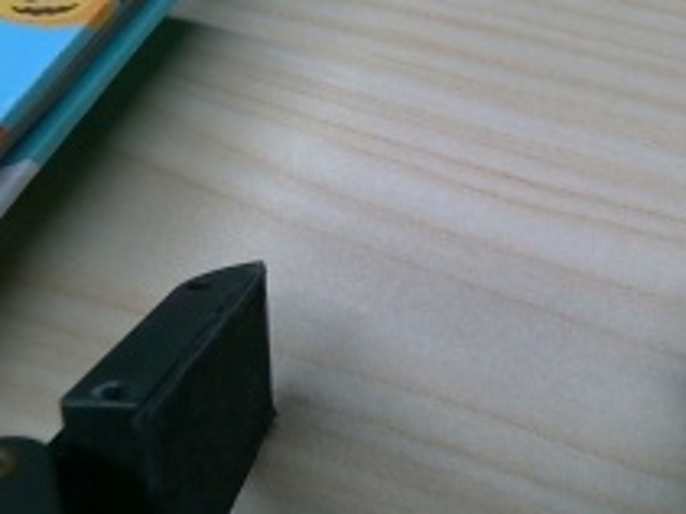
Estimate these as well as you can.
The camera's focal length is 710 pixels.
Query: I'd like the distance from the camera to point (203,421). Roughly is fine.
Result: 7 cm.
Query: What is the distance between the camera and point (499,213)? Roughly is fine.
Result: 12 cm.
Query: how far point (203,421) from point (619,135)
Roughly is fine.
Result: 9 cm.
